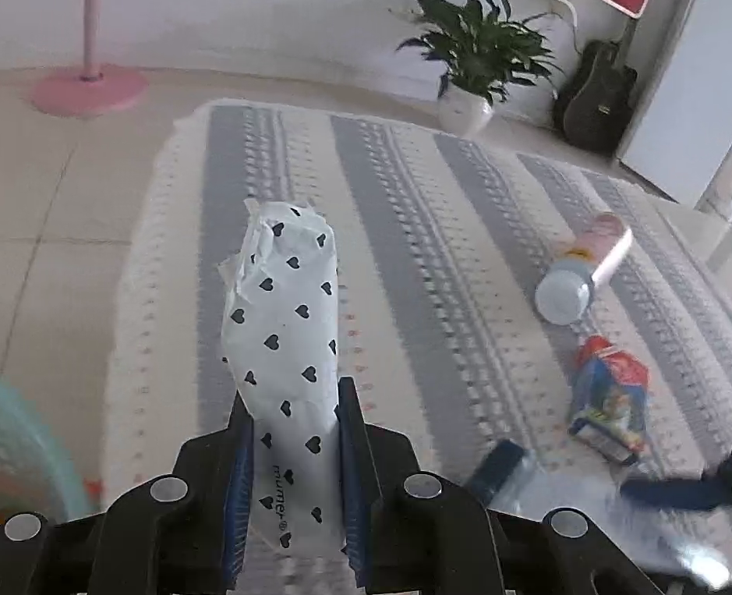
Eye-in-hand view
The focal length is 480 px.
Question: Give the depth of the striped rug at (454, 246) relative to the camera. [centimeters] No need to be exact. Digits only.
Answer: 38

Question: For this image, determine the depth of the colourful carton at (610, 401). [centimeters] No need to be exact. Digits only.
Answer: 29

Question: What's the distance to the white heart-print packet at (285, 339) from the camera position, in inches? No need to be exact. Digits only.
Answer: 4

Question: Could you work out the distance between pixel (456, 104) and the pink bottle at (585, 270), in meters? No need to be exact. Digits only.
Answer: 1.29

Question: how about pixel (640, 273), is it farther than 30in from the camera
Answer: Nope

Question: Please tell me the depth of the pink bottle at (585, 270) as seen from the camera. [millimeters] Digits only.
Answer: 346

